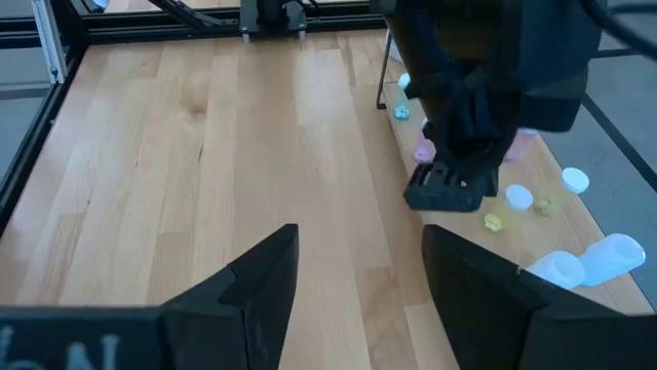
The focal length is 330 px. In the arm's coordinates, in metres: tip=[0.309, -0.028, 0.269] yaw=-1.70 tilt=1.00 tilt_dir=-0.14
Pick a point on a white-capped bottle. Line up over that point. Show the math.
White-capped bottle: at (614, 255)
Where the gripper would land: (335, 363)
Gap right in the picture ~ 0.250 m
Gap up in the picture ~ 0.071 m
Picture right, in the arm's axes = (cos(yaw), sin(yaw)) = (cos(-1.70), sin(-1.70)) = (-0.129, -0.992)
Picture up, in the arm's axes = (-sin(yaw), cos(yaw)) = (0.992, -0.129)
Move = gap right * picture right + gap up * picture up = 0.250 * (-0.129, -0.992) + 0.071 * (0.992, -0.129) = (0.038, -0.257) m
New position = tip + move = (0.309, -0.028) + (0.038, -0.257) = (0.347, -0.285) m
Distance to move = sqrt(0.038**2 + (-0.257)**2) = 0.260 m
Lined up to begin with (within 0.02 m)? 0.260 >= 0.02, so no
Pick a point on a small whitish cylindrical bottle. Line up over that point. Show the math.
Small whitish cylindrical bottle: at (573, 183)
Where the gripper would land: (335, 363)
Gap right in the picture ~ 0.242 m
Gap up in the picture ~ 0.146 m
Picture right, in the arm's axes = (cos(yaw), sin(yaw)) = (cos(-1.70), sin(-1.70)) = (-0.129, -0.992)
Picture up, in the arm's axes = (-sin(yaw), cos(yaw)) = (0.992, -0.129)
Move = gap right * picture right + gap up * picture up = 0.242 * (-0.129, -0.992) + 0.146 * (0.992, -0.129) = (0.114, -0.259) m
New position = tip + move = (0.309, -0.028) + (0.114, -0.259) = (0.423, -0.287) m
Distance to move = sqrt(0.114**2 + (-0.259)**2) = 0.283 m
Lined up to begin with (within 0.02 m)? 0.283 >= 0.02, so no
